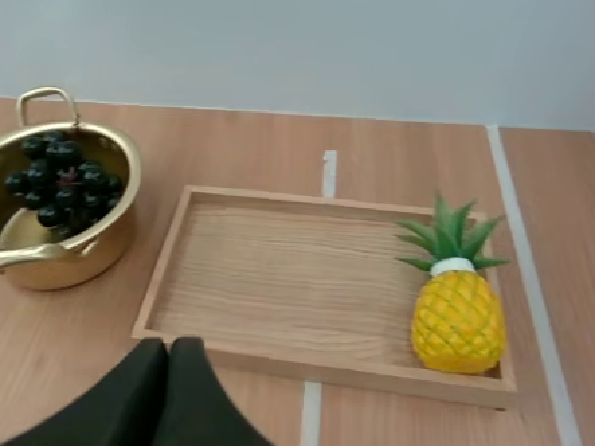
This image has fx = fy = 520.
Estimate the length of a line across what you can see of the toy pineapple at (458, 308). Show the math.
Physical span ≈ 12.2 cm
Opposite edges: (446, 205), (467, 373)
Apparent span = √((467 - 446)² + (373 - 205)²) = 169 px
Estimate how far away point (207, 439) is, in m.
0.070
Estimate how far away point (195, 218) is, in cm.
47.3
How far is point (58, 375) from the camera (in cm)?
38.6
